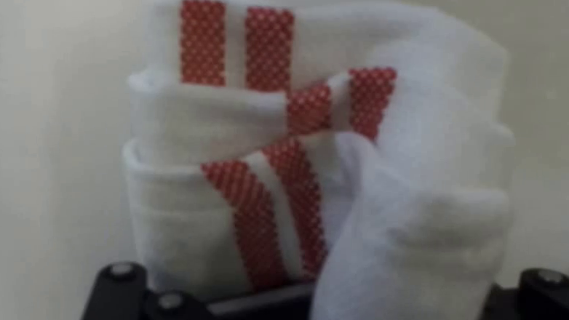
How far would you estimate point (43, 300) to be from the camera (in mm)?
169

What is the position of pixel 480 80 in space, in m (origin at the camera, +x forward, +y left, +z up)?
(0.121, -0.042, 0.017)

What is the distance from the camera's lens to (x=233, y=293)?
0.137 metres

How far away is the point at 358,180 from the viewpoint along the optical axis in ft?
0.402

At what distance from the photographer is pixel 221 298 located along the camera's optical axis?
0.135m

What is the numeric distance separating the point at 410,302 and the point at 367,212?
2.0 centimetres

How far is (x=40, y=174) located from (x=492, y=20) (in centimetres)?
14.9

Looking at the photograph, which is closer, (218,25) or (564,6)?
(218,25)

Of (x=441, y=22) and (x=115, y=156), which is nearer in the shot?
(x=441, y=22)

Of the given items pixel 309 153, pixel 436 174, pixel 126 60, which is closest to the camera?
pixel 436 174

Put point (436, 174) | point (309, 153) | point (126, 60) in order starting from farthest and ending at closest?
point (126, 60), point (309, 153), point (436, 174)

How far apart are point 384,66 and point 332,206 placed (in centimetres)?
3.5

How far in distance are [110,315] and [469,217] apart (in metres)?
0.075

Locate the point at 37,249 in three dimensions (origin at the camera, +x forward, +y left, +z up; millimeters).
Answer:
(167, 81, -29)

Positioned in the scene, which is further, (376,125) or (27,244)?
(27,244)

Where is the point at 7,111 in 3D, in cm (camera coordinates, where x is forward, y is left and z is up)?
(16.3, 8.7, 1.5)

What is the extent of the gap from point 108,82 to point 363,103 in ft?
0.274

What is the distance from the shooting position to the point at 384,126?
12.2 centimetres

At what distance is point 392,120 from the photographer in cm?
12.1

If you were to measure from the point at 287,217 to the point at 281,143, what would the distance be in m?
0.019

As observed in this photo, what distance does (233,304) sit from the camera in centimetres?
13.1

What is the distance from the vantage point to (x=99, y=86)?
0.165 metres

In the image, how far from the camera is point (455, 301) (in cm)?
10.9
